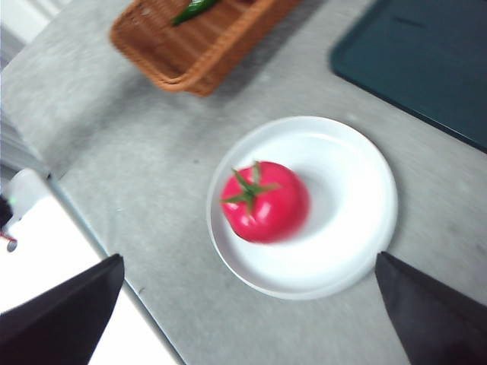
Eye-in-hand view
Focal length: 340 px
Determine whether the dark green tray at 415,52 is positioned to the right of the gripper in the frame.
yes
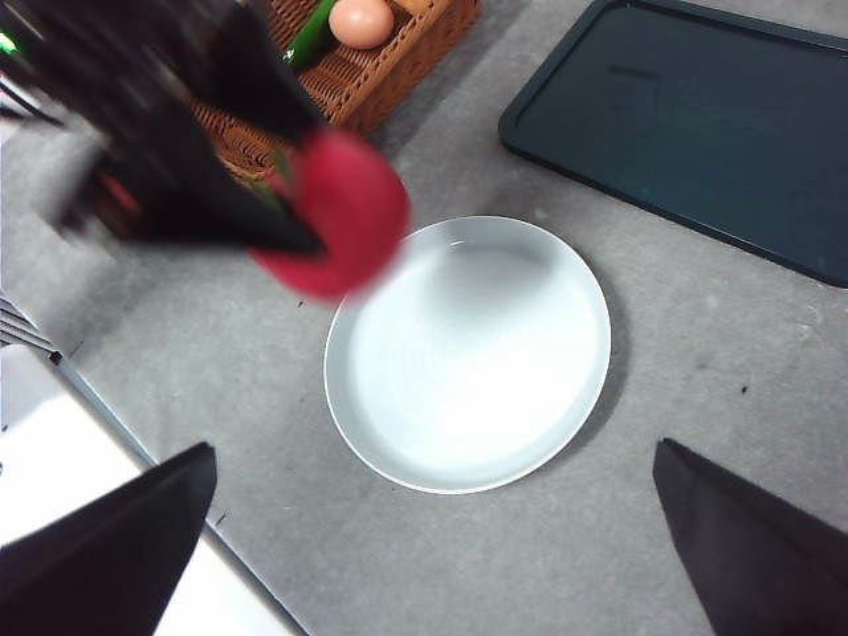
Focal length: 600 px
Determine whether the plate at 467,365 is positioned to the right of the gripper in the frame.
yes
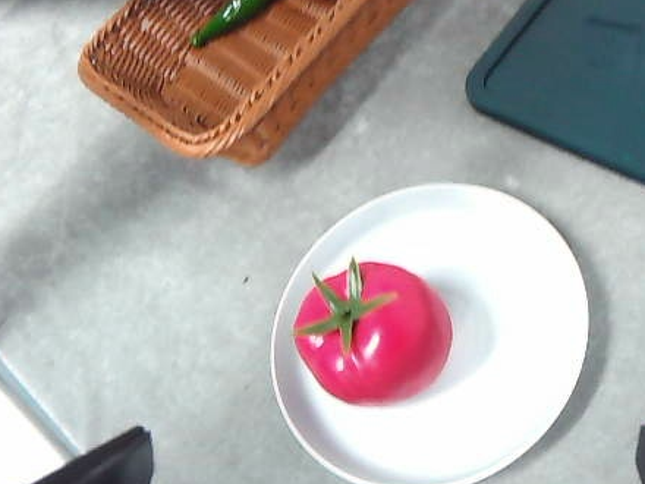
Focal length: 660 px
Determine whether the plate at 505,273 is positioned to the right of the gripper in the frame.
yes
